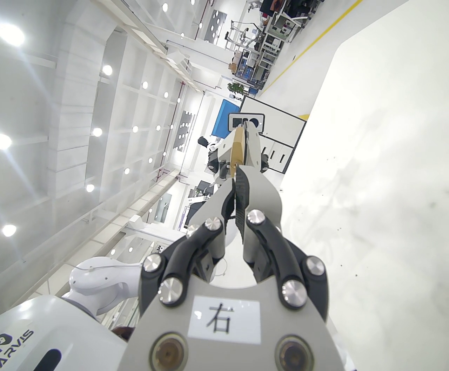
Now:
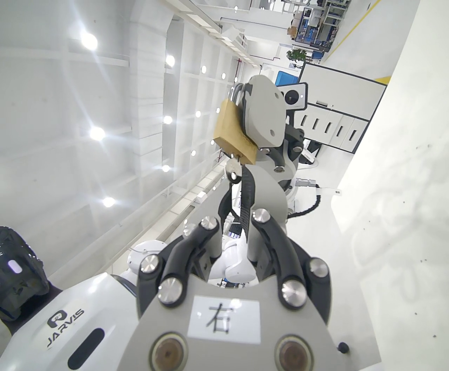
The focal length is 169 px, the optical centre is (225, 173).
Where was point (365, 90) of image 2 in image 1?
[289, 123]
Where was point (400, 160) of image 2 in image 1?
[316, 169]
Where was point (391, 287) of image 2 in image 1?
[321, 254]
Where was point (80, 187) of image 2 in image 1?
out of view
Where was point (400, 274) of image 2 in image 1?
[325, 242]
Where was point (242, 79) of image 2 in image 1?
[185, 101]
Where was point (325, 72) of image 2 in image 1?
[261, 106]
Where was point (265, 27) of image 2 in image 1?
[210, 59]
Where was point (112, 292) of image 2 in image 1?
[65, 311]
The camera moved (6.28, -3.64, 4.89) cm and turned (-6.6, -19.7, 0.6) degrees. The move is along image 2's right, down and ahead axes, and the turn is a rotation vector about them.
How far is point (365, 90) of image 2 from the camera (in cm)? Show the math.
In image 1: (289, 123)
Lens distortion: too large to triangulate
Depth by eye ~ 132.2 cm
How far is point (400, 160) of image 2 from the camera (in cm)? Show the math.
In image 1: (316, 169)
Lens distortion: too large to triangulate
Depth by eye ~ 28.0 cm
